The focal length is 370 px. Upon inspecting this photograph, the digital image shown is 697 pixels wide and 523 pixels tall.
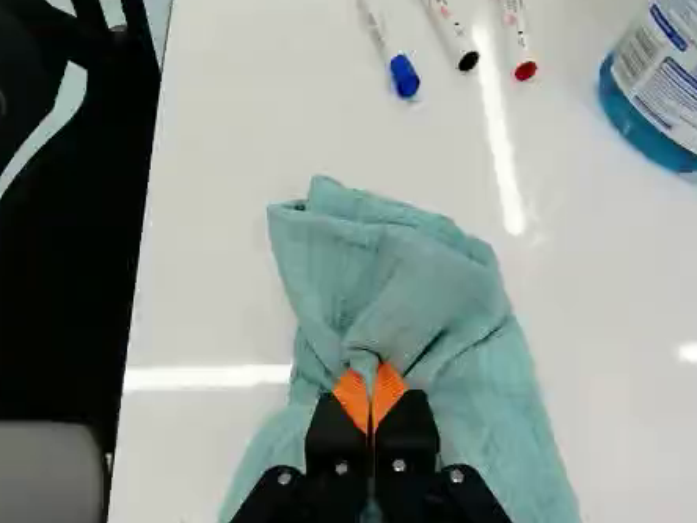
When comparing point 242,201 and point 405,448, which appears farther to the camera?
point 242,201

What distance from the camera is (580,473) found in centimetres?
18.2

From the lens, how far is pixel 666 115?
0.796ft

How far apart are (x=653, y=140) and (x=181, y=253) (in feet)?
1.075

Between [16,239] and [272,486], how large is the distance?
1.889 feet

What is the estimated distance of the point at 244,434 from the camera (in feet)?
0.659

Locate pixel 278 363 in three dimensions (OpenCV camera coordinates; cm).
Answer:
(-4.1, 6.1, 21.7)

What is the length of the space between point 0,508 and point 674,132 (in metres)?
0.447

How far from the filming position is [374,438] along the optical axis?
0.124 m

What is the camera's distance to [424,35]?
0.328m

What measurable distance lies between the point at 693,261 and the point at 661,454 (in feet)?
0.420

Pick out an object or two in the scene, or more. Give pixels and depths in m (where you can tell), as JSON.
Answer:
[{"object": "green towel", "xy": [401, 288]}, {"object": "bench", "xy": [693, 489], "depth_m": 0.175}]

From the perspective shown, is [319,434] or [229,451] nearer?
[319,434]

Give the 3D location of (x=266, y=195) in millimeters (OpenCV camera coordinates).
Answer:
(-56, -44, 269)

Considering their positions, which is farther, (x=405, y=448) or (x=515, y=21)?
(x=515, y=21)

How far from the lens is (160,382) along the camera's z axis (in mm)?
216

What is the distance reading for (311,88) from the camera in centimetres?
30.9

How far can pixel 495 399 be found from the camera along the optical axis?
174mm
